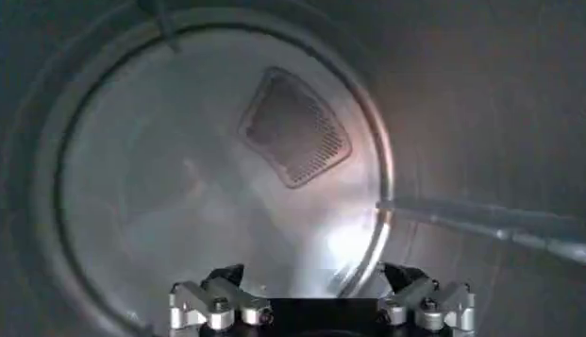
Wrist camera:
Query: How far back from the lens is the point at <396, 104>?
A: 55.8 cm
B: 31.1 cm
Result: A: 55.8 cm
Query: depth of the point at <215, 89>
A: 14.7 cm
B: 57.7 cm
C: 29.1 cm
D: 7.4 cm
Result: B: 57.7 cm
Query: Estimate the distance that separates the point at <396, 104> and the point at <154, 187>.
A: 21.8 cm
B: 46.4 cm
C: 31.8 cm
Result: B: 46.4 cm
Query: Is the point at <529, 330> nearer to the camera than the point at <154, 187>, or the other way round?
A: the point at <154, 187>
B: the point at <529, 330>
Result: B: the point at <529, 330>
Query: Relative to the camera, is the point at <260, 231> nearer than the point at <141, 289>?
A: No
B: Yes
Result: A: No
